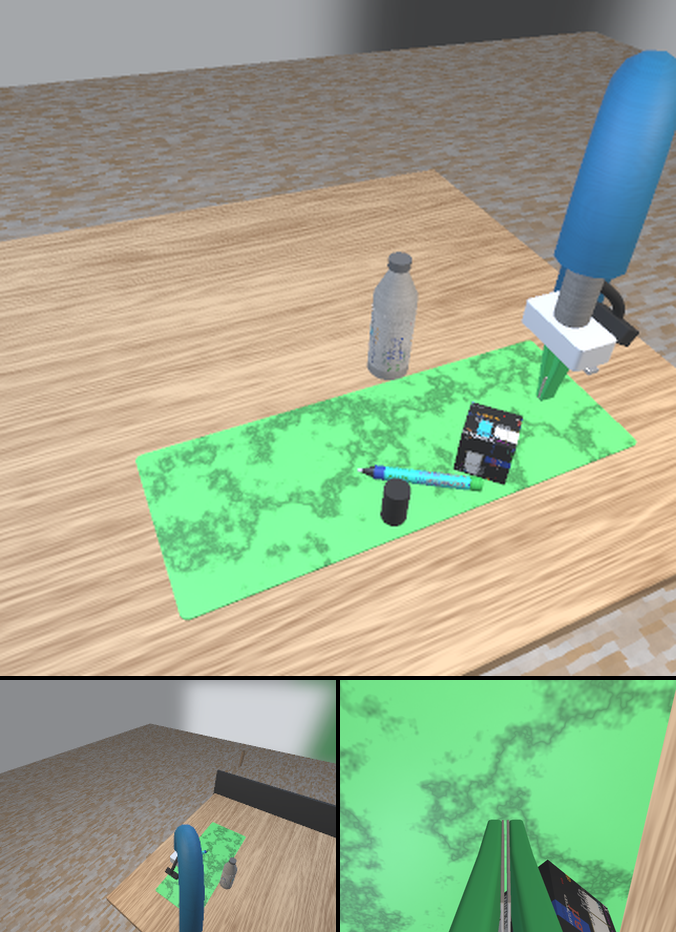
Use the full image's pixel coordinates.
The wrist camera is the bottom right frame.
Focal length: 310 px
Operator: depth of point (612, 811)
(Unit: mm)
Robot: 166 mm
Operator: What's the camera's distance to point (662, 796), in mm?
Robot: 165 mm
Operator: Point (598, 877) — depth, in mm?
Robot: 189 mm
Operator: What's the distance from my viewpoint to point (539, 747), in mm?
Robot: 148 mm
